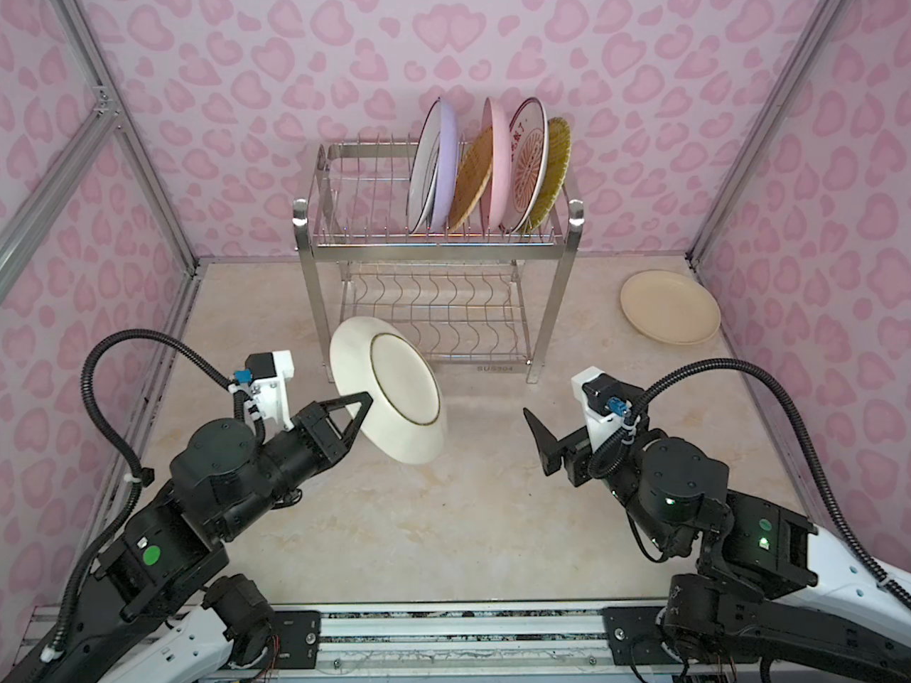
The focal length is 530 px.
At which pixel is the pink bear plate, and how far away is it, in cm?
(492, 217), 74.4 cm
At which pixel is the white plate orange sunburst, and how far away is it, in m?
(527, 135), 0.823 m
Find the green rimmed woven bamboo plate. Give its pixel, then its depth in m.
(554, 185), 0.726 m
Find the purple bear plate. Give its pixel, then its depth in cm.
(448, 145), 69.8 cm
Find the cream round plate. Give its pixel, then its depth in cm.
(671, 308), 116.5 cm
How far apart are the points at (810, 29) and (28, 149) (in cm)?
123.1
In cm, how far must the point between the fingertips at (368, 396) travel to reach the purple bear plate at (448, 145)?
34.0
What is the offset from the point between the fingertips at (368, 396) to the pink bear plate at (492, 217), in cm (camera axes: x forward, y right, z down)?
11.1, 16.3, -23.1
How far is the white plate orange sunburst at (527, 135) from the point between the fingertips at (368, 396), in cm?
47.6
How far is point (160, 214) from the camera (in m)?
1.128
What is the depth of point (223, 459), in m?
0.451
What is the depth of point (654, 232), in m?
1.214
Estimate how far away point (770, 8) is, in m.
0.860
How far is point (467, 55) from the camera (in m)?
0.924
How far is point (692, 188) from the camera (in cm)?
112.9
